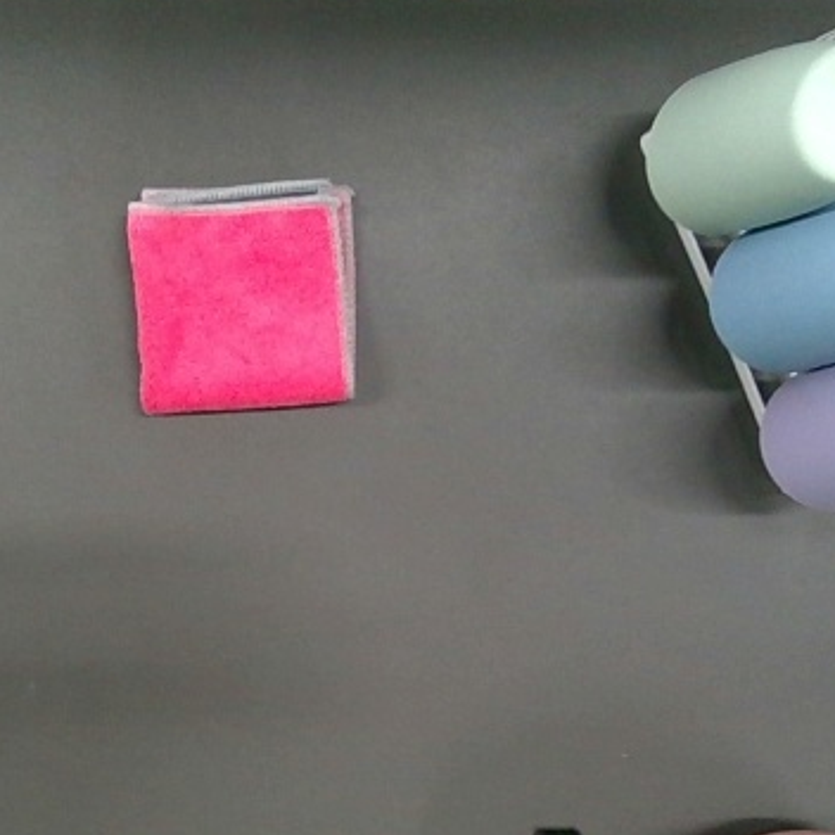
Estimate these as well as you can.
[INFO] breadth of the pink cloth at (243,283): 12 cm
